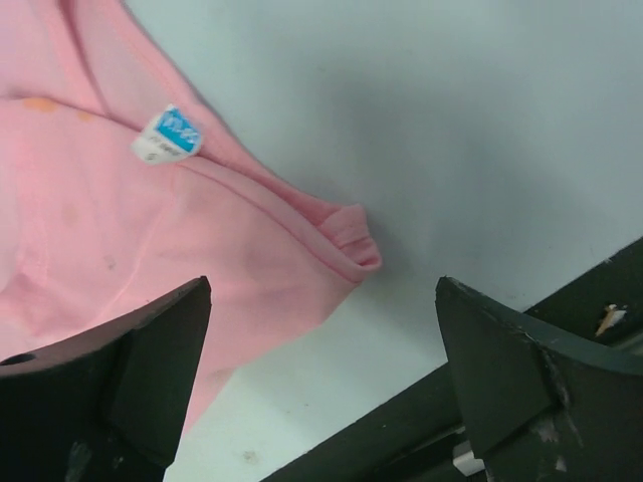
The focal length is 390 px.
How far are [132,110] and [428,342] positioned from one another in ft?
0.575

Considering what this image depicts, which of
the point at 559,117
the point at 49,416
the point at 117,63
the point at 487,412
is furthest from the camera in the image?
the point at 117,63

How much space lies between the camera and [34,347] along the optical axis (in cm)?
28.7

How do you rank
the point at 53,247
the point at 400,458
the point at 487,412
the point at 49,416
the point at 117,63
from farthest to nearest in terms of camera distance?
the point at 53,247 > the point at 400,458 > the point at 117,63 > the point at 487,412 > the point at 49,416

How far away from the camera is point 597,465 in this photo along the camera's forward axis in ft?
0.216

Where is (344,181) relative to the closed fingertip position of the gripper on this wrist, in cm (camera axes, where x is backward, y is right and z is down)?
(-1.3, 0.9, -4.3)

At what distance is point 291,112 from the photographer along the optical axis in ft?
0.528

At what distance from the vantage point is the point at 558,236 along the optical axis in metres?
0.140

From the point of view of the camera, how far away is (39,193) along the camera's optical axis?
227mm

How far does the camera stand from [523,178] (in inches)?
5.43

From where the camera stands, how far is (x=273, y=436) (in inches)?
8.99

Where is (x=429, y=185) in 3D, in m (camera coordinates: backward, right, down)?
(-0.151, 0.040, -0.022)

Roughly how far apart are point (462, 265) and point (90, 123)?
0.190 meters

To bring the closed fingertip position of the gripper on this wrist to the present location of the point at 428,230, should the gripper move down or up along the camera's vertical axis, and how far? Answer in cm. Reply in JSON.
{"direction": "up", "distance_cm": 2.2}

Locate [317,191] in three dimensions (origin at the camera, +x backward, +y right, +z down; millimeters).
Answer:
(-168, -3, -22)

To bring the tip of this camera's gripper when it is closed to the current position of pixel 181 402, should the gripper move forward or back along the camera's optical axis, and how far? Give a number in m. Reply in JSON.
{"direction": "back", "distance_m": 0.029}

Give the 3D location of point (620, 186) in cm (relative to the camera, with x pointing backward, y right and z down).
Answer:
(-12.9, 9.7, -1.9)

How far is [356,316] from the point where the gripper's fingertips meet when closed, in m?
0.039

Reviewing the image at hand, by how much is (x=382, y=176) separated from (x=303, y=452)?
16.6 cm

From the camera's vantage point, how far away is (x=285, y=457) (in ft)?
0.758

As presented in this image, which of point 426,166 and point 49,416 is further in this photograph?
point 426,166

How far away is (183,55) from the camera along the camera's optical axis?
17.0 cm

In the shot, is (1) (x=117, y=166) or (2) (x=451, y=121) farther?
(1) (x=117, y=166)

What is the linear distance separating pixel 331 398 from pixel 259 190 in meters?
0.112

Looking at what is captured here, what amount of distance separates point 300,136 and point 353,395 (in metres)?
0.128

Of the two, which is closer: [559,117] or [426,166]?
[559,117]
